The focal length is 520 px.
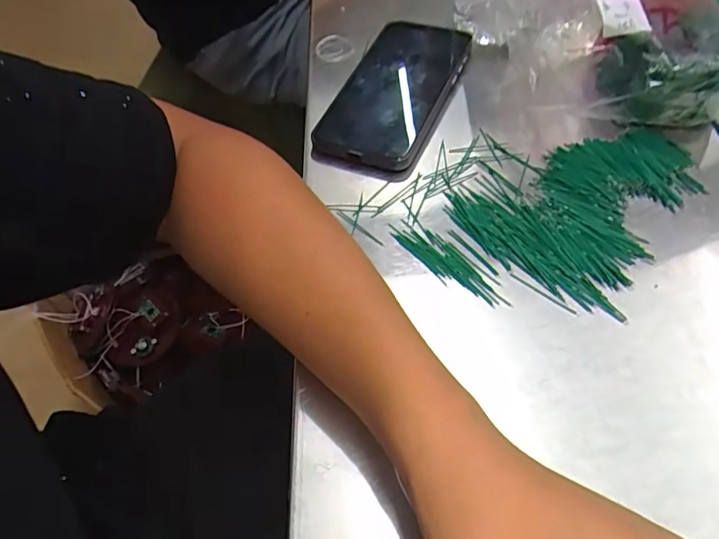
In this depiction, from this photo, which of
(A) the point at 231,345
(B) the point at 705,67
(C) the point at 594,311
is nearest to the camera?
(C) the point at 594,311

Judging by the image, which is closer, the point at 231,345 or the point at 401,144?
the point at 401,144

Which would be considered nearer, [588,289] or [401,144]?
[588,289]

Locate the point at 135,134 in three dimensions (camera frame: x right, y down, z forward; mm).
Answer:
(-120, -73, 279)

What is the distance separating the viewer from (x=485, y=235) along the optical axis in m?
0.330

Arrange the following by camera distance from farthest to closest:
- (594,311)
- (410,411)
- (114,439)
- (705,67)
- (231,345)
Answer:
1. (231,345)
2. (114,439)
3. (705,67)
4. (594,311)
5. (410,411)

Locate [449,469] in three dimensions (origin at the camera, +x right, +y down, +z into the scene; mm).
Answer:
(33, 73, 189)

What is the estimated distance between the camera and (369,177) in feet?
1.224

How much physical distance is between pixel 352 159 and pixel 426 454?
0.234m

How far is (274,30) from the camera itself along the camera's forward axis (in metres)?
0.750

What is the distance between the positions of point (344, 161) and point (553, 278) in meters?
0.167

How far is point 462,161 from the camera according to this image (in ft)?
1.211

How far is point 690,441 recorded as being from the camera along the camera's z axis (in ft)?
0.834

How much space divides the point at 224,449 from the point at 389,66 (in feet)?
1.169

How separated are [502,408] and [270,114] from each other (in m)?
0.717

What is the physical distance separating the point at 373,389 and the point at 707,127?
33.1 centimetres

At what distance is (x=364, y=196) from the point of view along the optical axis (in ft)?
1.171

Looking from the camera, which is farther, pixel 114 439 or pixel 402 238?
pixel 114 439

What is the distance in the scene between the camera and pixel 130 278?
2.775ft

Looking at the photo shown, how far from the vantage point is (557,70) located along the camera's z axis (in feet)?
1.149

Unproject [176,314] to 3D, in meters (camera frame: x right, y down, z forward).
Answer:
(-0.280, 0.069, 0.794)

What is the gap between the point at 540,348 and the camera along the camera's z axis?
11.33 inches

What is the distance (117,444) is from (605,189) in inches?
16.76
